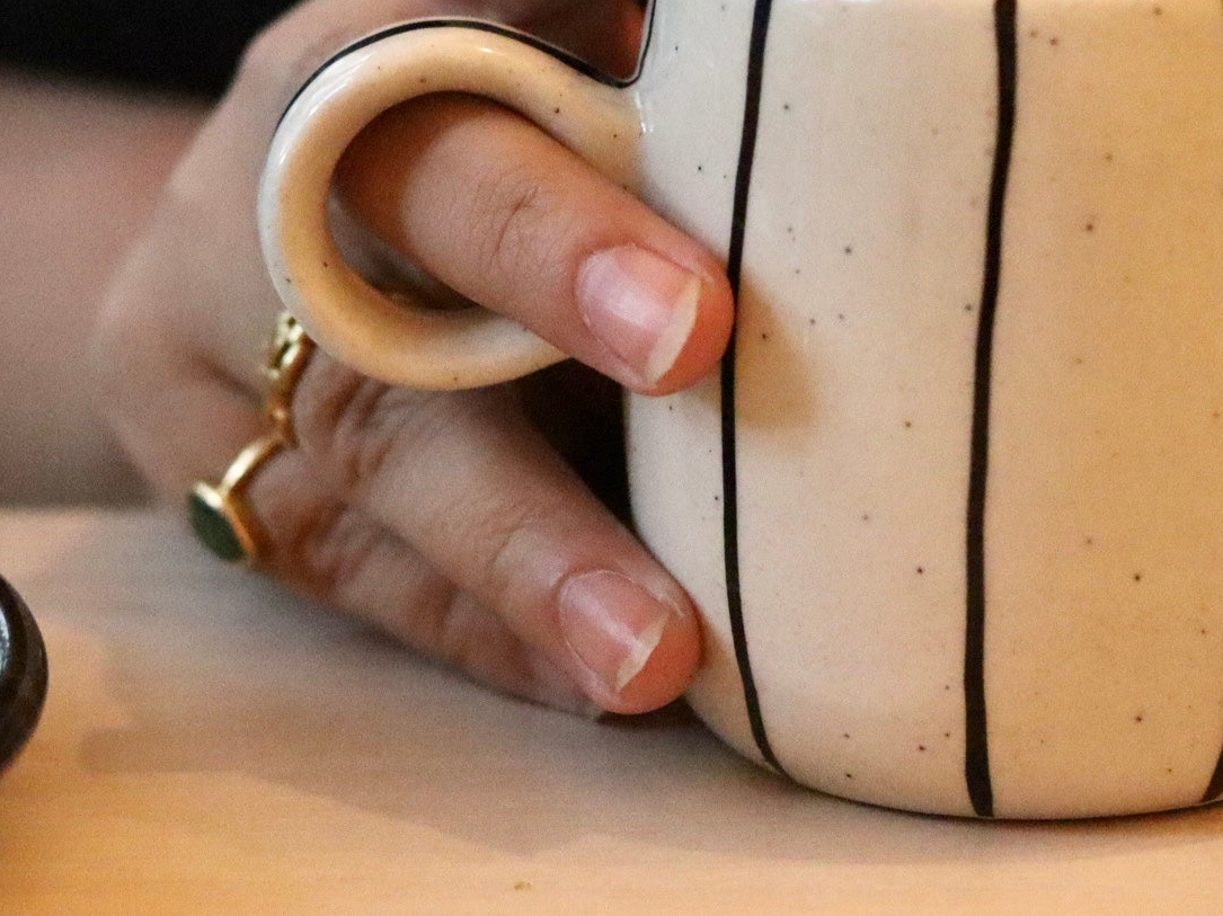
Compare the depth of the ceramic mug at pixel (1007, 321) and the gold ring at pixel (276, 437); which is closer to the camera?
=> ceramic mug
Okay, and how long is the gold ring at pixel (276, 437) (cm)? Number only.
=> 2.7
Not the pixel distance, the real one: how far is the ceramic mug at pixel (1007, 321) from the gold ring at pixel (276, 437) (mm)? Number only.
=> 105
